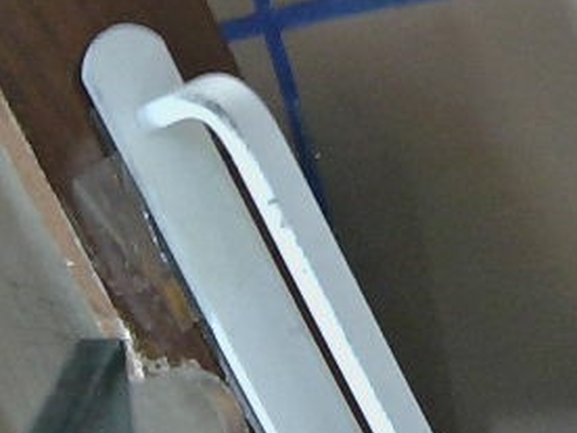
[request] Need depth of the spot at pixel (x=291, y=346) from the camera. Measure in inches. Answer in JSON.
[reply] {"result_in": 10.3}
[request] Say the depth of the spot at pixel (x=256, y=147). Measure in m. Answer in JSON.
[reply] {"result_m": 0.233}
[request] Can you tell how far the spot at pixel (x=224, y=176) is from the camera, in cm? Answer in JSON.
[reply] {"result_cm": 25.7}
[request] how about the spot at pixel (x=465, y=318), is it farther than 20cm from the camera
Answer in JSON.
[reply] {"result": true}
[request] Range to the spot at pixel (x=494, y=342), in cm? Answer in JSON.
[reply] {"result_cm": 41.9}
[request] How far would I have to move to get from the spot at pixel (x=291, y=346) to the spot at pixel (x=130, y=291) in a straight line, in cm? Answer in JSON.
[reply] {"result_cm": 4.6}
